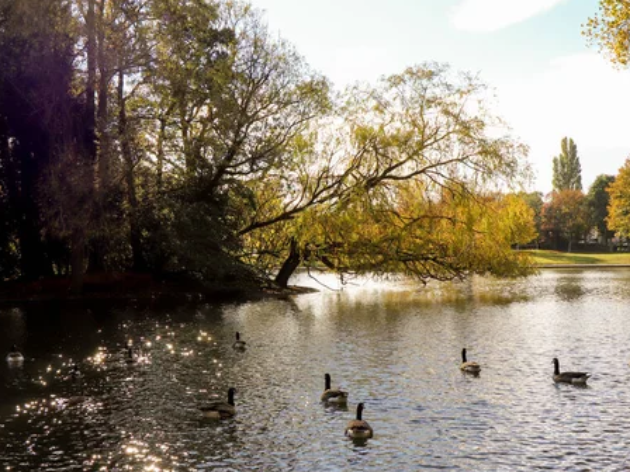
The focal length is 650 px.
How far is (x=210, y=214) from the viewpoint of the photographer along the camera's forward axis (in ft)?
144

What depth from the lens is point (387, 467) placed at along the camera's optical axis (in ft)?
39.8

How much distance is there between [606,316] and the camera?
32651mm

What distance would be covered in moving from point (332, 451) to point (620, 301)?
32118 mm

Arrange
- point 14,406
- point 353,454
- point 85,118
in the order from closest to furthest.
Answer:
point 353,454 < point 14,406 < point 85,118

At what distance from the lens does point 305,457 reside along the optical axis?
501 inches

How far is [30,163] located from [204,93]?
12.4 meters

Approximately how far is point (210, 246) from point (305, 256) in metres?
9.05

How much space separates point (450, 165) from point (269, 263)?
1628 cm

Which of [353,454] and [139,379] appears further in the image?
[139,379]

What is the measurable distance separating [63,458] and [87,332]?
55.6ft

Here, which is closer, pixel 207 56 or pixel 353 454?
pixel 353 454

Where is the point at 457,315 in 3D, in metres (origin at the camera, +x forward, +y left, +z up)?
(34.24, -7.43, -4.14)

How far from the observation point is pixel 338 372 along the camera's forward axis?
20.2m

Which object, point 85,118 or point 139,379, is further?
point 85,118

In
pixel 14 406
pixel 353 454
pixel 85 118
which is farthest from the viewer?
pixel 85 118

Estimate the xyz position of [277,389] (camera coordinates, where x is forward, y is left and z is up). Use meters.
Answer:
(18.32, 1.05, -4.33)

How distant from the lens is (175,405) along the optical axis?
16.6m

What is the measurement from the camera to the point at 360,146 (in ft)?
150

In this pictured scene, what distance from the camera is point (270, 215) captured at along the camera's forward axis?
51.0 meters

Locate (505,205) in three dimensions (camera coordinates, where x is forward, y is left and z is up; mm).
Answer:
(46417, -13428, 2142)

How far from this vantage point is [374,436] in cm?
1388

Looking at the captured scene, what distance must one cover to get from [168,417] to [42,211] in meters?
27.5
